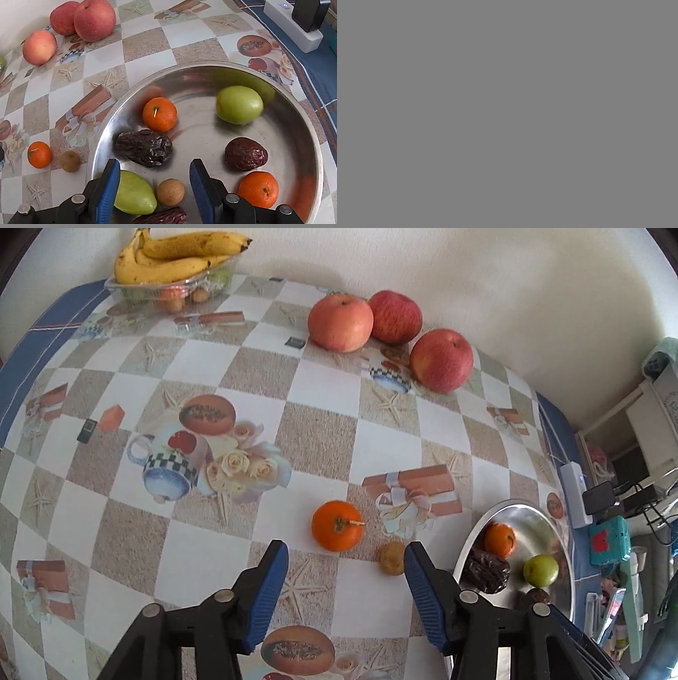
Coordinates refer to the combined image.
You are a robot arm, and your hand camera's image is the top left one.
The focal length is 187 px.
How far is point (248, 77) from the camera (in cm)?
17.3
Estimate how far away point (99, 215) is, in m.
0.066
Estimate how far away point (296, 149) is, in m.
0.144
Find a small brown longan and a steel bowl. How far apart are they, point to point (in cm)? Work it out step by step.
Small brown longan: pixel (170, 191), depth ≈ 15.2 cm
Steel bowl: pixel (306, 138), depth ≈ 13.4 cm
Offset in the image plane ≈ 13.9 cm
Depth offset = 15.2 − 13.4 = 1.8 cm
Total distance = √(offset in the image plane² + depth offset²) = √(13.9² + 1.8²) = 14.0 cm
